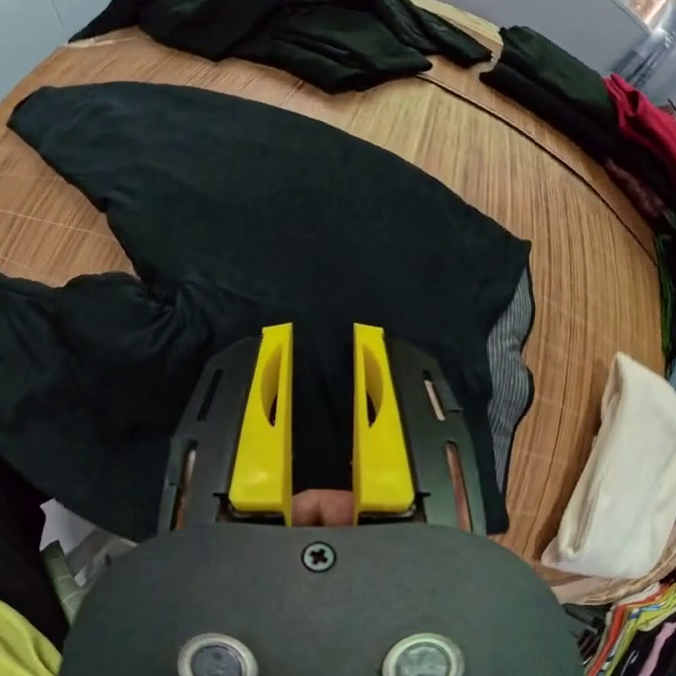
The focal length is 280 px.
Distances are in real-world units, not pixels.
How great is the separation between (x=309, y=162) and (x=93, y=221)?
0.936 feet

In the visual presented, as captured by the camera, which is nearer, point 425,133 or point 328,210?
point 328,210

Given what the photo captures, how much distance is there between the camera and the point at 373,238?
28.1cm

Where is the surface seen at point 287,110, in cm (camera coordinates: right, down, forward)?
(-6.8, -32.2, 32.2)

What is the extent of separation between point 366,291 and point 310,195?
127mm

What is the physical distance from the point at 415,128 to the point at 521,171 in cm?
20.3

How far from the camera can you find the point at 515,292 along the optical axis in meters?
0.283

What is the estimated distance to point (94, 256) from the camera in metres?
0.255

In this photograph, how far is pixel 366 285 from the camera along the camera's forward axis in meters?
0.267

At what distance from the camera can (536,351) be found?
32.1cm

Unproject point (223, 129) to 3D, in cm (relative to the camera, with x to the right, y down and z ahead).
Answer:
(-14.8, -27.6, 29.7)

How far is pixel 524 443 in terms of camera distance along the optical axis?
294 mm

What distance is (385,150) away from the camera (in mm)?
324

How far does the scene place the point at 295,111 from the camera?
339mm

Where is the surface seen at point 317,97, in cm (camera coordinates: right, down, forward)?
(-2.9, -37.5, 35.0)

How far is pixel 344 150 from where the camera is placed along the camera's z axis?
1.016 ft

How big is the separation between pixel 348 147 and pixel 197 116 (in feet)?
0.733

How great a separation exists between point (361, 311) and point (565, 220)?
0.443 metres

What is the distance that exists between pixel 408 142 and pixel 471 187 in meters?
0.113

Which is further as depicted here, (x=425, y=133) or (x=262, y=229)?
(x=425, y=133)
